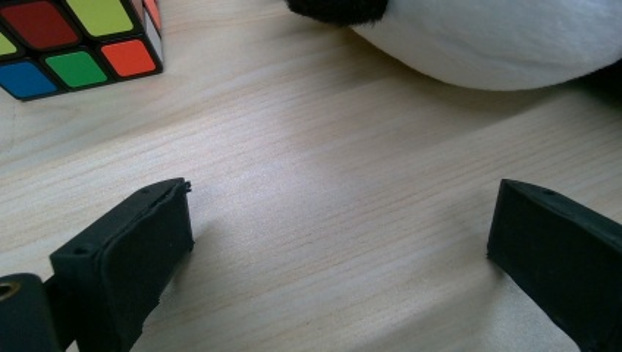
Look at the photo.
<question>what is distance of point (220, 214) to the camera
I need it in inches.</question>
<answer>Somewhere near 4 in.</answer>
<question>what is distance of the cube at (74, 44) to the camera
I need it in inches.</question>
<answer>Somewhere near 4 in.</answer>
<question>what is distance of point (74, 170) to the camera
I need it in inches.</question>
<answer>Somewhere near 4 in.</answer>
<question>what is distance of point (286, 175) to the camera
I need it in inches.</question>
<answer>Somewhere near 4 in.</answer>
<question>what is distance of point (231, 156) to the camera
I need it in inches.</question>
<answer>Somewhere near 4 in.</answer>
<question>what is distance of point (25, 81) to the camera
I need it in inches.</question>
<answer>Somewhere near 5 in.</answer>
